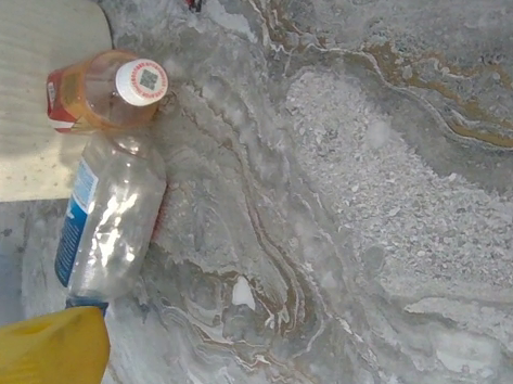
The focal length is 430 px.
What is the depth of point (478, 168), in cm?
15.4
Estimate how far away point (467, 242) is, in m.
0.155
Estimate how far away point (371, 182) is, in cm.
18.7
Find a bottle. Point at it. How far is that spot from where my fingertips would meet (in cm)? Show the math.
Where the fingertips would meet: pixel (315, 325), depth ~ 9.3 cm
Bottle: pixel (112, 91), depth ~ 29.2 cm
Ahead = object depth - fingertip depth = 29.2 - 9.3 = 19.9 cm
Right of the fingertips ~ -13.9 cm
Down from the fingertips ~ -8.7 cm
Distance = sqrt(ahead**2 + right**2 + down**2) = sqrt(19.9**2 + (-13.9)**2 + (-8.7)**2) = 25.8 cm
